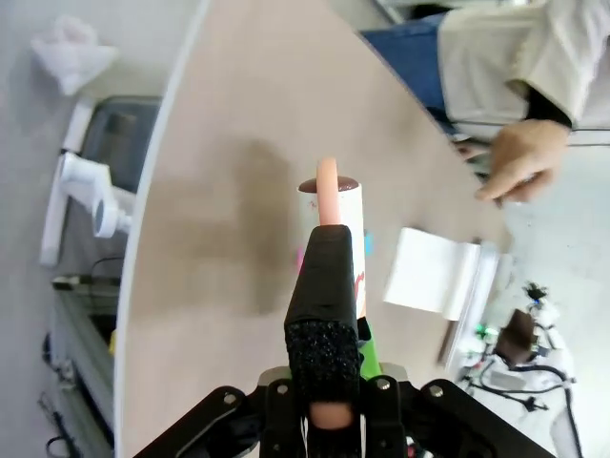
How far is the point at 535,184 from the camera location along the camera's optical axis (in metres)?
0.326

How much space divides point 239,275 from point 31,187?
0.772 metres

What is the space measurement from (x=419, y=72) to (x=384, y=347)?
52.8 cm

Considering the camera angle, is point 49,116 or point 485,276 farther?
point 485,276

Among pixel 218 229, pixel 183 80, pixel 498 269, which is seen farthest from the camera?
pixel 498 269

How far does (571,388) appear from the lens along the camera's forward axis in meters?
0.839

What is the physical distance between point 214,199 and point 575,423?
125.6 cm

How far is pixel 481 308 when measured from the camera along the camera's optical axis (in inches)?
39.52

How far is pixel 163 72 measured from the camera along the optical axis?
0.850 metres

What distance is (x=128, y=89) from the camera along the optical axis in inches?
31.14

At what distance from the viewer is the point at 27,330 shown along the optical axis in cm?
69.8

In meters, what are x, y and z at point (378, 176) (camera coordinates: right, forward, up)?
(0.081, 0.370, 0.063)

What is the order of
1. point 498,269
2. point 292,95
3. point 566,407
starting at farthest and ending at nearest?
point 498,269 > point 566,407 > point 292,95

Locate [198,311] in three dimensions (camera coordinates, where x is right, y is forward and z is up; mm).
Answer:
(-74, 228, -54)

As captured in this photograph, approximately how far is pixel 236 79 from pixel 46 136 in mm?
767

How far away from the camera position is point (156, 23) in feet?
2.588

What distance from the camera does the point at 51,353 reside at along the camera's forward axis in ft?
2.458

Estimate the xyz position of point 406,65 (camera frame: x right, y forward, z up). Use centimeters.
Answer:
(20.7, 63.2, 34.6)

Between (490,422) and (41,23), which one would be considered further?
(41,23)

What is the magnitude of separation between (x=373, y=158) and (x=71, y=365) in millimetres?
867

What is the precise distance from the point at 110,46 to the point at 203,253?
77.2 centimetres

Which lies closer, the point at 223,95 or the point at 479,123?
the point at 223,95

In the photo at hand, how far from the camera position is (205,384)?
0.803 feet
